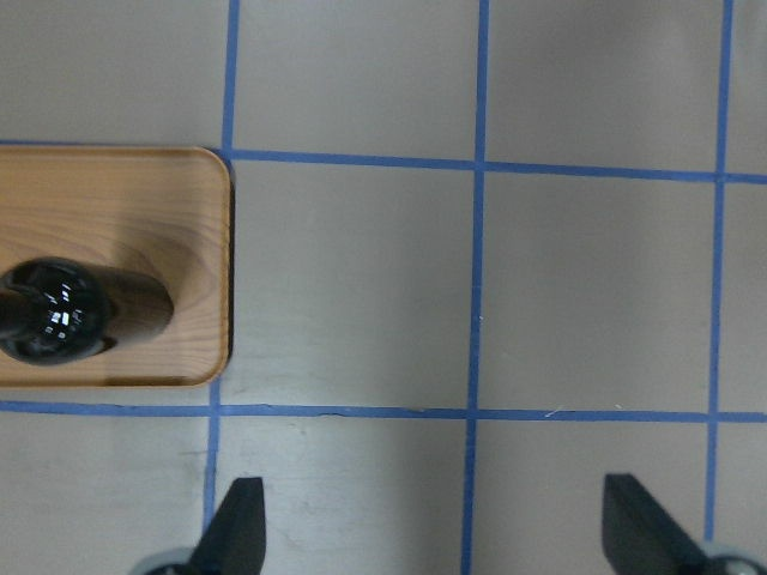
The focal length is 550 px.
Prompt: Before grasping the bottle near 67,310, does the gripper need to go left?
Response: Yes

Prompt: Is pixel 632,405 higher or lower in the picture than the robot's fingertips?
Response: Higher

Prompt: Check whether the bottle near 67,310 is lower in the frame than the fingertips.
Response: No

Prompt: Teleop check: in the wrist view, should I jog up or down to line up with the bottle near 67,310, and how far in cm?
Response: up: 2

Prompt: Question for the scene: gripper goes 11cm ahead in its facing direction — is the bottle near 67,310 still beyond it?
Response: Yes

